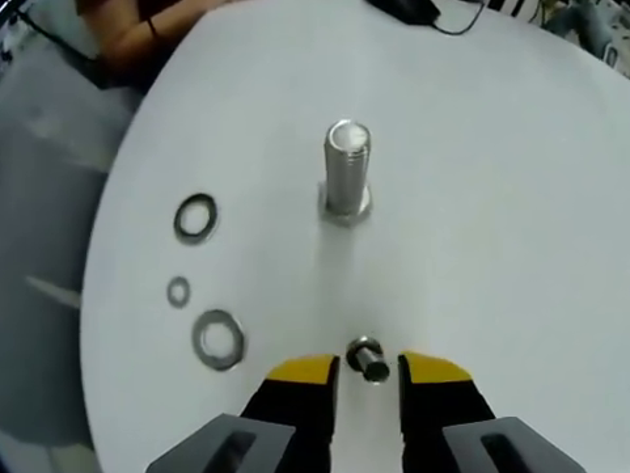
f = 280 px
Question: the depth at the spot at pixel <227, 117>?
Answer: It's roughly 0.204 m from the lens.

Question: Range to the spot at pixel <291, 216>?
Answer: About 0.171 m.

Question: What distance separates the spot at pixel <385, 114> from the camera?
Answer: 0.190 m, roughly.

